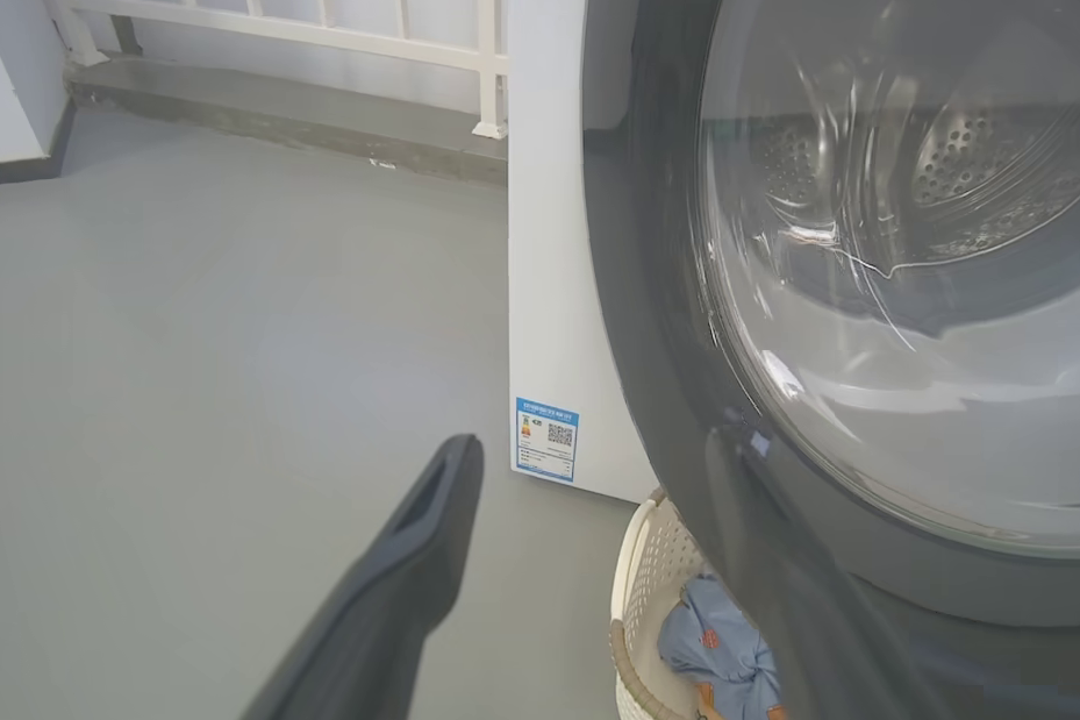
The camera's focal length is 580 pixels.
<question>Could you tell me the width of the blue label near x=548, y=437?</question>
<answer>6.9 centimetres</answer>
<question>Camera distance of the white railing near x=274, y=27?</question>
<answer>118.4 centimetres</answer>
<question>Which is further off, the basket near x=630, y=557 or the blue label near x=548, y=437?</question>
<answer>the blue label</answer>
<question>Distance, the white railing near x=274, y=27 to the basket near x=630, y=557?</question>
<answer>132.3 centimetres</answer>
